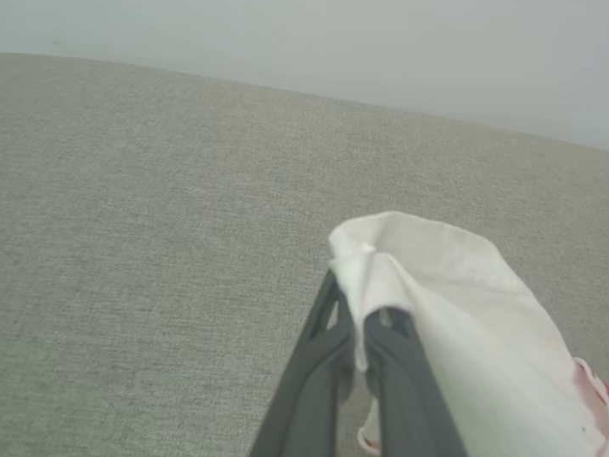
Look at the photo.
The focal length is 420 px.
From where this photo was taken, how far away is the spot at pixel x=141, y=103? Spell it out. three hundred sixty-eight millimetres
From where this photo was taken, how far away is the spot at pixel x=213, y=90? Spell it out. four hundred eight millimetres
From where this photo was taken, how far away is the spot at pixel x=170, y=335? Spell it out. two hundred four millimetres
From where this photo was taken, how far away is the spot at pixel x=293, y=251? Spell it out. two hundred forty-seven millimetres
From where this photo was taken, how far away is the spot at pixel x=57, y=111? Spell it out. three hundred forty-six millimetres
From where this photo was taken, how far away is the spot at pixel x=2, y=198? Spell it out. two hundred sixty-five millimetres
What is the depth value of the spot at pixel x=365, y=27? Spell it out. five hundred forty-four millimetres
